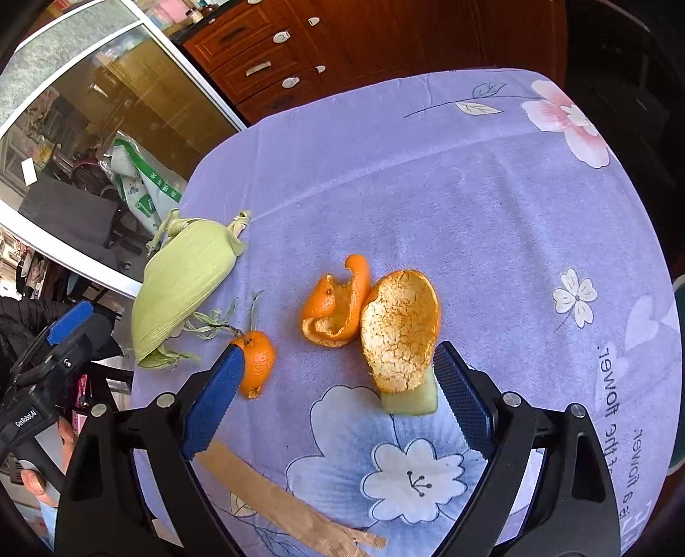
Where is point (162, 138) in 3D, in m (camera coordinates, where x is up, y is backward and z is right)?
(0.490, -0.693, -0.632)

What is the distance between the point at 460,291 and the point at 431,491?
131mm

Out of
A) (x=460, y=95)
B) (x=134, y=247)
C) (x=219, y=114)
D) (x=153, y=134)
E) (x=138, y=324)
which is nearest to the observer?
(x=138, y=324)

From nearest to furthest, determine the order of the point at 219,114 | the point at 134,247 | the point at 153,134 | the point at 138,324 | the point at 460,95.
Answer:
the point at 138,324, the point at 460,95, the point at 153,134, the point at 219,114, the point at 134,247

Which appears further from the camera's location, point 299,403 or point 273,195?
point 273,195

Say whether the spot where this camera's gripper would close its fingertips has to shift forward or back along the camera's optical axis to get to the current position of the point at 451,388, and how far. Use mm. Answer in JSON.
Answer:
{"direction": "back", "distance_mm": 39}

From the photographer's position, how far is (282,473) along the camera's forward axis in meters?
0.150

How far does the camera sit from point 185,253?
0.188 m

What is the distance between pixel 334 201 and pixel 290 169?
0.275ft

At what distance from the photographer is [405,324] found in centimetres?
14.3

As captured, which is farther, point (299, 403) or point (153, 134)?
point (153, 134)

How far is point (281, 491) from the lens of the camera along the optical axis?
0.142m

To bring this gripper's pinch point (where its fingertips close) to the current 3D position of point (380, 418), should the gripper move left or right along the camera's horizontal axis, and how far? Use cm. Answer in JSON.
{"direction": "right", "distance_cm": 2.5}

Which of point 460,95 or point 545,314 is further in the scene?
point 460,95

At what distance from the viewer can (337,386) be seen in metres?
0.164

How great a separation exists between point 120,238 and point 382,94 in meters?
1.757

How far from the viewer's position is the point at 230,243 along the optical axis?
0.220 m

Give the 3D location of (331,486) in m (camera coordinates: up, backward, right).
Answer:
(-0.142, -0.135, -0.005)

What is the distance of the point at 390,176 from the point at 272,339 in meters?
0.168

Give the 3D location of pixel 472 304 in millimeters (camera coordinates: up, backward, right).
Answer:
(-19, -150, 84)

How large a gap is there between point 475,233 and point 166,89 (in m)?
1.104

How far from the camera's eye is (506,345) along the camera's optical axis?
0.432 ft

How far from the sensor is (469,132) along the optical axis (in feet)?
0.657

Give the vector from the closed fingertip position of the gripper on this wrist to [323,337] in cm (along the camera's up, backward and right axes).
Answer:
(-0.2, -2.8, -1.1)

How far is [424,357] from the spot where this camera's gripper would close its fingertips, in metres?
0.047

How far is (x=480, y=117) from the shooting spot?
7.95 inches

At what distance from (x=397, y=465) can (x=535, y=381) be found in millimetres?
98
